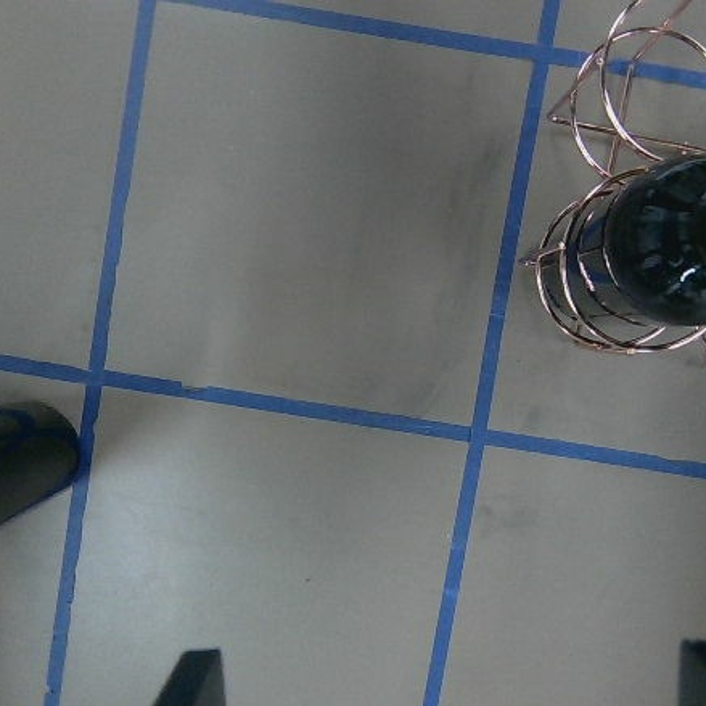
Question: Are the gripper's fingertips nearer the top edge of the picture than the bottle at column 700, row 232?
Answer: No.

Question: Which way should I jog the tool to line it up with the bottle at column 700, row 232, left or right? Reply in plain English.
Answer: Confirmed: right.

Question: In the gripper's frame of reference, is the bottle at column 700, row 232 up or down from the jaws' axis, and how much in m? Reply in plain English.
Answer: Jog 0.105 metres up.

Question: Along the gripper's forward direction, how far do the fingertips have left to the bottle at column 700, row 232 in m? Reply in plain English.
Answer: Roughly 0.131 metres.

